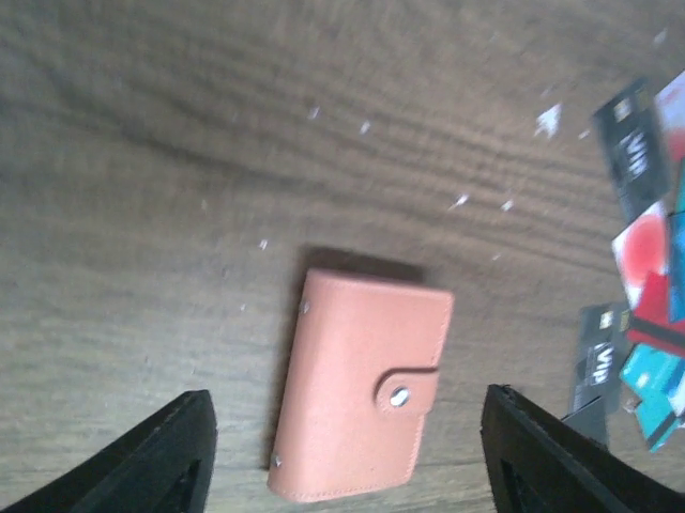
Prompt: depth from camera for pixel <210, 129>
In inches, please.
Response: 6.8in

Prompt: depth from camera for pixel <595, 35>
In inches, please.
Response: 9.9in

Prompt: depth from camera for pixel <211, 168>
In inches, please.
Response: 6.9in

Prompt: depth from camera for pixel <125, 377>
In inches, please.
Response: 6.8in

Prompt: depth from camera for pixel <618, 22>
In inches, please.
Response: 10.1in

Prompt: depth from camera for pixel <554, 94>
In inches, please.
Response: 9.6in

